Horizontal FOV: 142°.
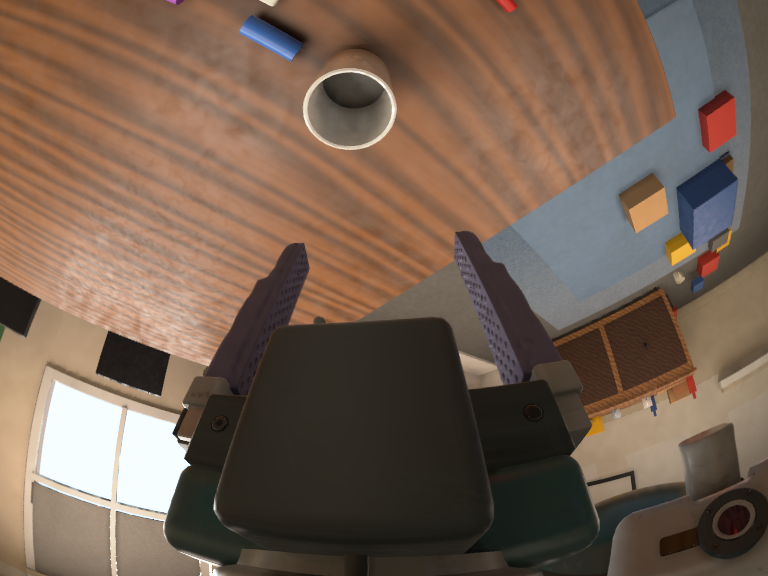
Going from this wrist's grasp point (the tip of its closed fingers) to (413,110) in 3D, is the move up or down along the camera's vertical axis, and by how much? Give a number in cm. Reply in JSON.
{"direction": "up", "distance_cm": 20.2}

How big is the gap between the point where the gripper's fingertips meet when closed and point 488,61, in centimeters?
29.9

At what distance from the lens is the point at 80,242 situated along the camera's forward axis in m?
0.47

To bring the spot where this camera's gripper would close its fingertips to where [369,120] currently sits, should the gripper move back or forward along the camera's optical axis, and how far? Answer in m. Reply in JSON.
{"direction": "forward", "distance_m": 0.140}

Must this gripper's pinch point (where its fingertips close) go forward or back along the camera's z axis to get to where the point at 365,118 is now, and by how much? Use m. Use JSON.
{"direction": "forward", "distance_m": 0.147}

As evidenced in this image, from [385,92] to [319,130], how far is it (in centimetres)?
9.9

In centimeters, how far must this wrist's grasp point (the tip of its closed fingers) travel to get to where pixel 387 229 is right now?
36.5

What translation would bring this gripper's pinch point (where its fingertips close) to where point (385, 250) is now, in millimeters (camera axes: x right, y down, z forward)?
(5, -48, 401)

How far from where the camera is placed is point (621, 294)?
2140mm

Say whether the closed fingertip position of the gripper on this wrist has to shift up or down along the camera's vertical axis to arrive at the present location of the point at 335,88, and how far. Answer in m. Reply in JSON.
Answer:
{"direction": "up", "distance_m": 0.214}

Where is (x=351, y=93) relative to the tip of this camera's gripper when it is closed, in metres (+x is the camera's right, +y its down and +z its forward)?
(-0.036, -0.210, 0.150)

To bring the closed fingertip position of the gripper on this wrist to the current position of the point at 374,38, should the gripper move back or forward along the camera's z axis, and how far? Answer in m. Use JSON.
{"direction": "forward", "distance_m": 0.097}

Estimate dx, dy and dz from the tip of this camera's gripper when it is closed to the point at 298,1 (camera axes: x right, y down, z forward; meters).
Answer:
(-0.088, -0.281, 0.052)

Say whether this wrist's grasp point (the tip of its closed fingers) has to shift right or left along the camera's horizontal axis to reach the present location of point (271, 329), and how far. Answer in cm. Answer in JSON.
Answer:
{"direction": "left", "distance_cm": 4.0}

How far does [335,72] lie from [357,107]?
12.2 centimetres

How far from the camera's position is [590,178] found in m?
1.21

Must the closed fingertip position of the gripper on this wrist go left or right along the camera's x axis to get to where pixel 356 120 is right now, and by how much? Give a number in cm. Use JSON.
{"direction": "left", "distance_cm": 2.9}

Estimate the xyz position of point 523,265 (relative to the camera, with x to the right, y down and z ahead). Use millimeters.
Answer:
(863, -139, 1787)

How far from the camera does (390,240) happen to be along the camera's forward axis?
0.55 m

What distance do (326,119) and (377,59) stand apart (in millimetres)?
87
